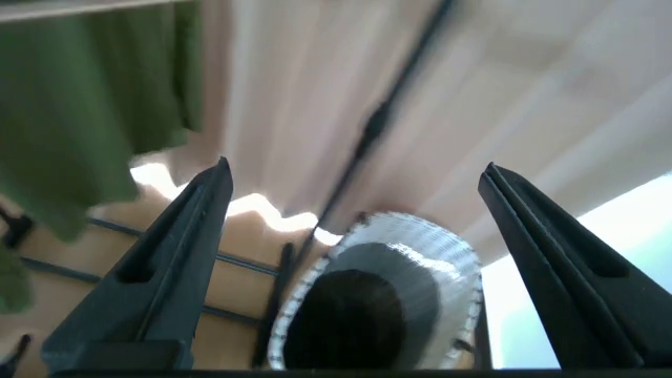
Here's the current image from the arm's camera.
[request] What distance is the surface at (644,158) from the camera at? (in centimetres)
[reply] Roughly 79.3 cm from the viewpoint.
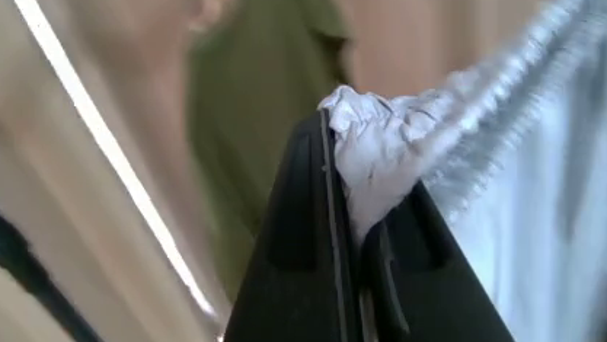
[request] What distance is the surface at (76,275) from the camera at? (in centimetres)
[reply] Roughly 74.6 cm from the viewpoint.
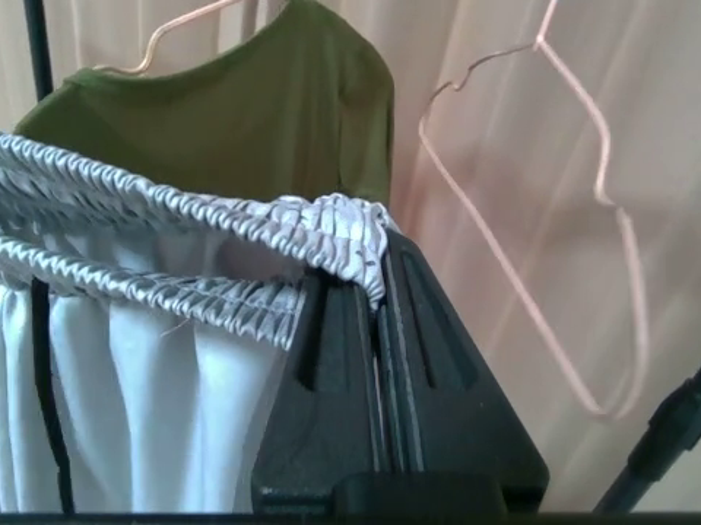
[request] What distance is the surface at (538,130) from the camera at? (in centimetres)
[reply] Roughly 52.4 cm from the viewpoint.
